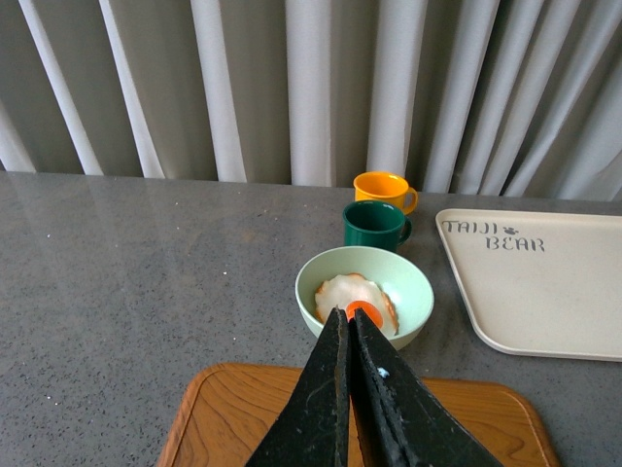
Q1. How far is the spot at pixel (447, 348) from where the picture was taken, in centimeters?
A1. roughly 38.1 centimetres

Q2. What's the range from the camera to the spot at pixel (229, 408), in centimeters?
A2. roughly 31.3 centimetres

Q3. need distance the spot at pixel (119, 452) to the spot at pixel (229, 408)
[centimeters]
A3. roughly 8.7 centimetres

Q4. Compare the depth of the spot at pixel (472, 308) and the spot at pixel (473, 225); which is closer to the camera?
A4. the spot at pixel (472, 308)

